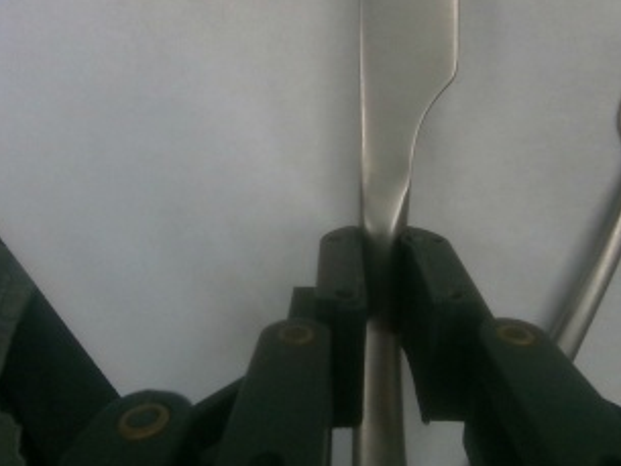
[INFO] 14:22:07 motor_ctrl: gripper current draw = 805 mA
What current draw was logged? The logged gripper current draw was 805 mA.
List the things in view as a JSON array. ["knife", "black gripper", "metal handle", "white surface"]
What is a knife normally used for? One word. Cutting
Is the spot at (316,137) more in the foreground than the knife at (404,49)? no
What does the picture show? A black robotic gripper is positioned around a metal knife on a plain white surface, with another metal utensil partly visible at the right.
